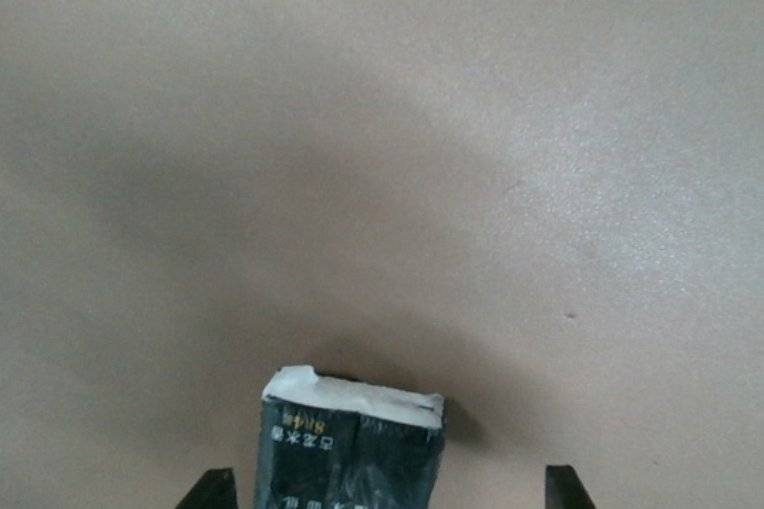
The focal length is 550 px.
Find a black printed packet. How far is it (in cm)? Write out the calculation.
Pixel: (349, 448)
Edges: (256, 487), (427, 507)
Apparent size = √((427 − 256)² + (507 − 487)²) = 172 px
Physical size ≈ 4.9 cm
Distance = focal length × physical size / apparent size = 550 × 4.9 / 172 = 15.7 cm
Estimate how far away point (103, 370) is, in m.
0.18
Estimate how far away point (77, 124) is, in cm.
16.5
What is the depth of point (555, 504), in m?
0.14
